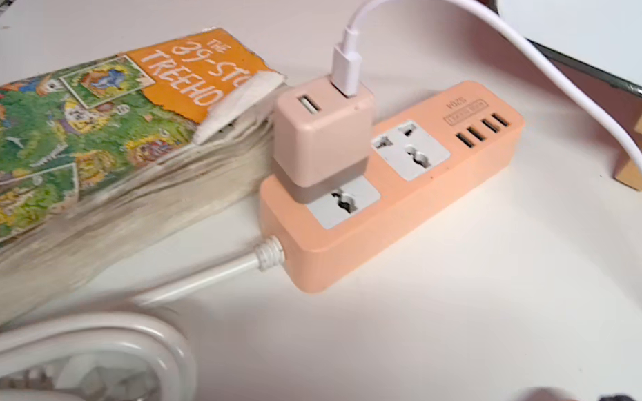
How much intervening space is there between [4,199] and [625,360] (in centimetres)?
28.6

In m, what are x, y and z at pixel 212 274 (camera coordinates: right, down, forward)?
(-0.047, 0.030, 0.220)

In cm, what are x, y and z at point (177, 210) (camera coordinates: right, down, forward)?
(-6.6, 0.3, 23.0)

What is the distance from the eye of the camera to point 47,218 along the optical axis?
0.20 m

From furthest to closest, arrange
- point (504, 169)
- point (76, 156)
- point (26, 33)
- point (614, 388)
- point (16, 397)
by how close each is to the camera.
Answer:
point (26, 33) → point (504, 169) → point (76, 156) → point (614, 388) → point (16, 397)

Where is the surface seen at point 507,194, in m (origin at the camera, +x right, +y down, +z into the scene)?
(0.113, -0.004, 0.271)

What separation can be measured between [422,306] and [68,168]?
17.6 centimetres

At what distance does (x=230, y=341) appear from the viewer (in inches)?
8.40

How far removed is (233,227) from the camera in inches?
9.80

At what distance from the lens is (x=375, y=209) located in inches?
8.68

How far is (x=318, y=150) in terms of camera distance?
0.20 m

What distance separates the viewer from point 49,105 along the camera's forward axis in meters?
0.26

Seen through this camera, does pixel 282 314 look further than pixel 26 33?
No

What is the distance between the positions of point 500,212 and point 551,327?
0.07m

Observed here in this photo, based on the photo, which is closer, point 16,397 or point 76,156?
point 16,397

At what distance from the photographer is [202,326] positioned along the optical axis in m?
0.22

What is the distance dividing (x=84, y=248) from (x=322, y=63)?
198 millimetres

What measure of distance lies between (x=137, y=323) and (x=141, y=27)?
0.25 m

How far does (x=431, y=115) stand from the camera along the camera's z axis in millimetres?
265

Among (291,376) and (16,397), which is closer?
(16,397)

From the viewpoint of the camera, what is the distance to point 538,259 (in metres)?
0.24

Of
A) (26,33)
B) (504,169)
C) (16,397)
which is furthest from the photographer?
(26,33)

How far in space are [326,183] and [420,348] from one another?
0.270 feet
